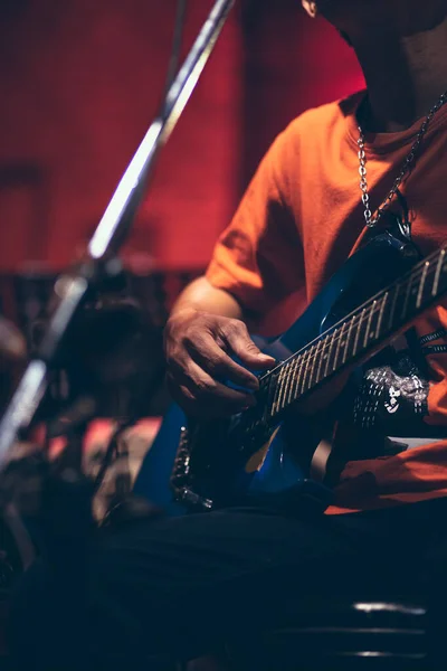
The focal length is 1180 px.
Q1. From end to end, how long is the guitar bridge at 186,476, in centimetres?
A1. Around 9.3 cm.

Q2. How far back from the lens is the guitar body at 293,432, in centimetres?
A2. Around 122.7 cm.

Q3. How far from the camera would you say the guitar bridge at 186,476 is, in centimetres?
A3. Around 132.1 cm.

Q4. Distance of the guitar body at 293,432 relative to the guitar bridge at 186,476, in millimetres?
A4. Around 159 mm.

